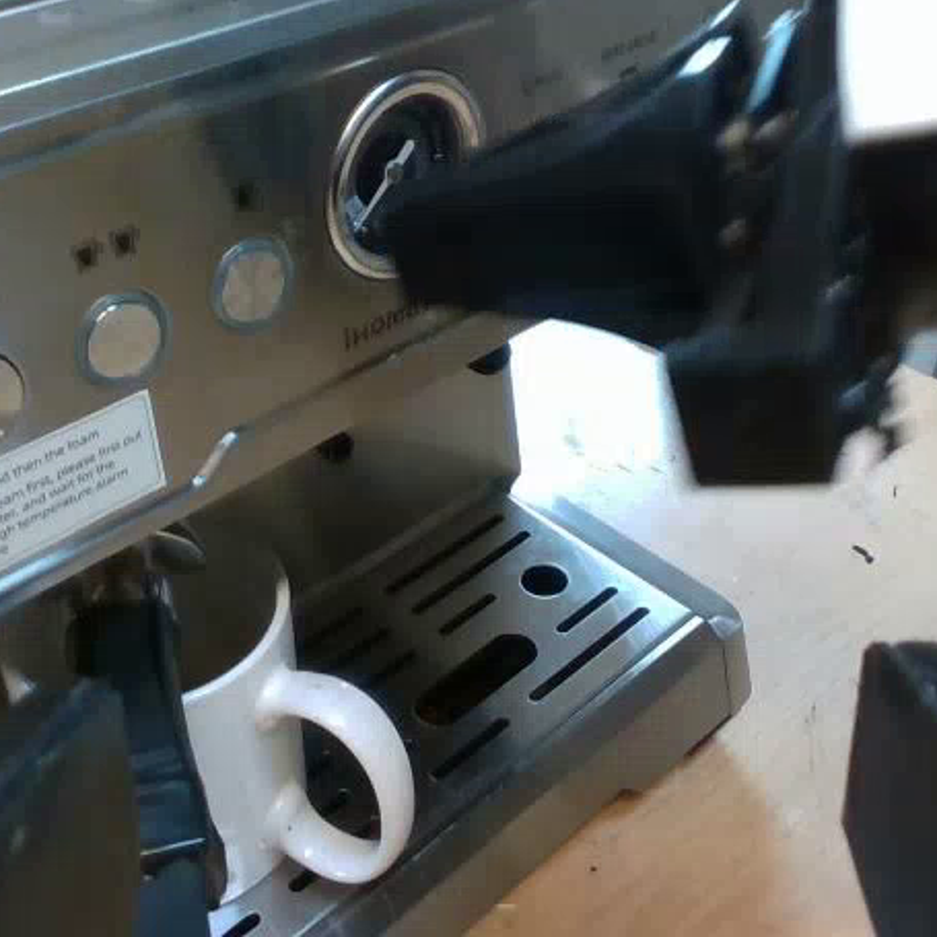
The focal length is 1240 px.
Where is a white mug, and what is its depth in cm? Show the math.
Location: (241, 711)
Endpoints: (257, 549), (325, 875)
Size in the image = sqrt((325 - 257)**2 + (875 - 549)**2) = 333 px
Actual size ~ 10.0 cm
Depth = focal length * actual size / size in the image = 1240 * 10.0 / 333 = 37.2 cm
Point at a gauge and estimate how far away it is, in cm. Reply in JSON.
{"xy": [396, 155], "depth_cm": 26.6}
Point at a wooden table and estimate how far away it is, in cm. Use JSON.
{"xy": [931, 546], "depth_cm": 60.4}
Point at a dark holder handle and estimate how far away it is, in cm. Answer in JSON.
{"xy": [149, 742], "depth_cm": 25.3}
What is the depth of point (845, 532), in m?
0.611
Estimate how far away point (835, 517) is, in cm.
61.9
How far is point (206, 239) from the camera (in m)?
0.236
